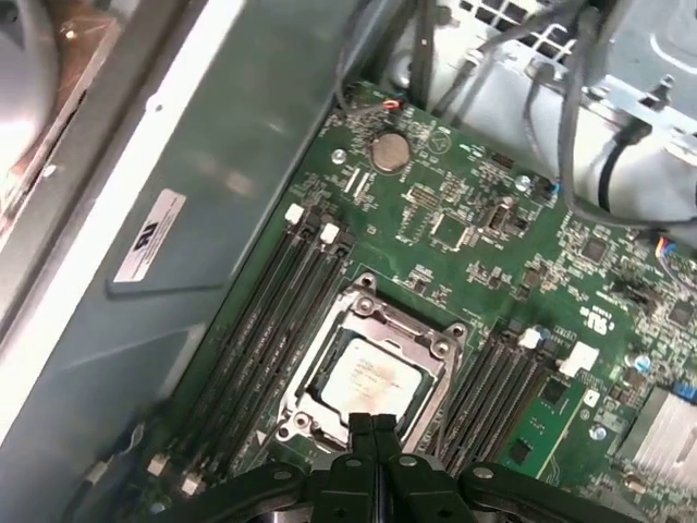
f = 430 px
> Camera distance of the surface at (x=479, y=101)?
24.9cm
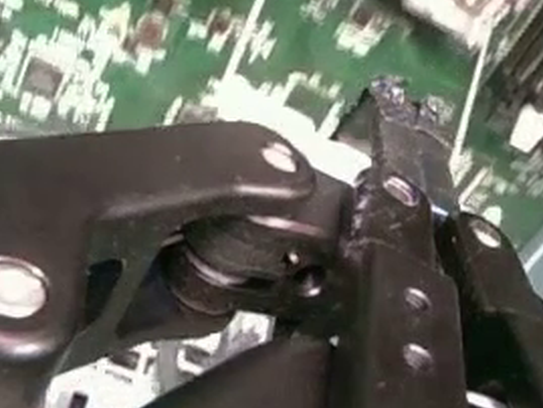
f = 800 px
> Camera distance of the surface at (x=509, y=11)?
21.8cm
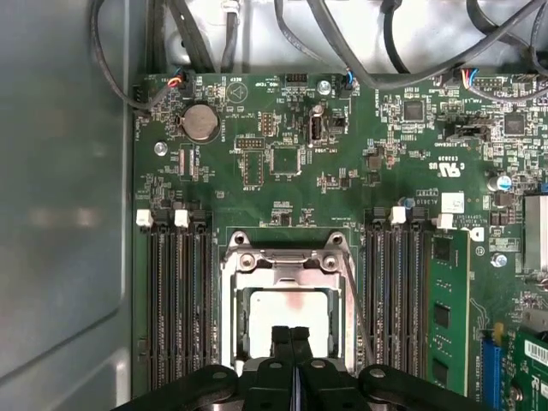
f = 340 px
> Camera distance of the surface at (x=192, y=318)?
19.4cm
